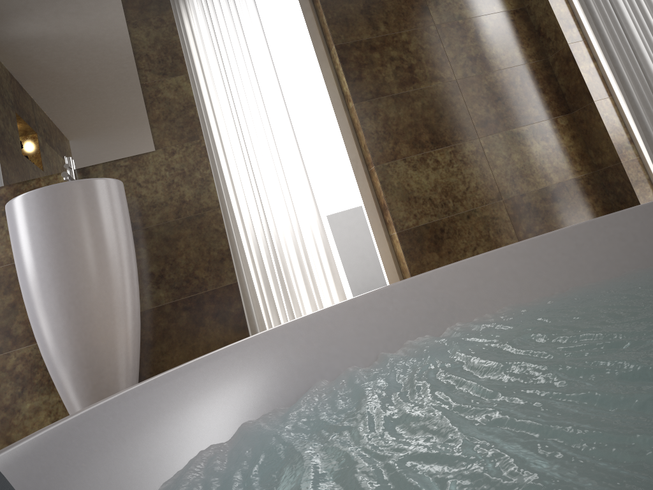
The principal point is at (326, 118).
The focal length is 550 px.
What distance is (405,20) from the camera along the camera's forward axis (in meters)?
3.21

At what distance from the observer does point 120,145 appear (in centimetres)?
266

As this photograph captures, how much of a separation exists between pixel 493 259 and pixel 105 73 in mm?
2124

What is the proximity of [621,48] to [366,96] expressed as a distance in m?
1.29

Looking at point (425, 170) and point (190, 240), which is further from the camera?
point (425, 170)

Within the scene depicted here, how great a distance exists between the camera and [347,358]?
1163mm

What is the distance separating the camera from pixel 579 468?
451 millimetres

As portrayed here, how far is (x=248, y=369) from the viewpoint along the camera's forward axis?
1.04m

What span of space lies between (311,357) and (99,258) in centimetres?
130

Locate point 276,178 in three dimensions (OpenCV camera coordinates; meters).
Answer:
(-0.25, 0.30, 2.72)

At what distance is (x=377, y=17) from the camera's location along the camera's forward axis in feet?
10.4

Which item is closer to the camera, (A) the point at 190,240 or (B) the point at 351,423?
(B) the point at 351,423

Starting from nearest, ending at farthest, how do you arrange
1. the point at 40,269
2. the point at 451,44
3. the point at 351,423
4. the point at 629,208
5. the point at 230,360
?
the point at 351,423
the point at 230,360
the point at 629,208
the point at 40,269
the point at 451,44

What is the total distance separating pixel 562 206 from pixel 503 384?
8.26 feet

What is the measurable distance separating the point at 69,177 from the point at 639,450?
2.42 m

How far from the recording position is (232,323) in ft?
8.26

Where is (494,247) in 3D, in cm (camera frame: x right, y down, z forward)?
(88, 67, 288)

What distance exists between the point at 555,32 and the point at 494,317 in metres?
2.39

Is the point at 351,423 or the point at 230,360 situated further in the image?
the point at 230,360

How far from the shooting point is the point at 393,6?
323 centimetres

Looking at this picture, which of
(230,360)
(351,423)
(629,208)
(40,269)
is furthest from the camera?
(40,269)

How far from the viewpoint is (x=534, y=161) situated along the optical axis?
10.1 feet

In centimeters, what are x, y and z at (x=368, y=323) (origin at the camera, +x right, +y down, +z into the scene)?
(9, 47, 125)
